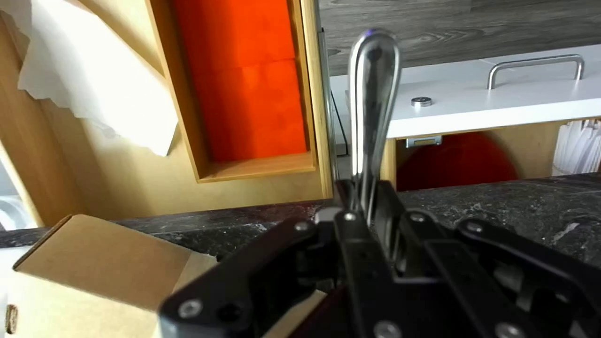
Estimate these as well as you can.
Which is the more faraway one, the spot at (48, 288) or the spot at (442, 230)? spot at (48, 288)
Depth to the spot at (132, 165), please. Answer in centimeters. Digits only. 50.0
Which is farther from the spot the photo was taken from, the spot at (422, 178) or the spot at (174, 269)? spot at (422, 178)
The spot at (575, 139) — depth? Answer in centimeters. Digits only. 44.7
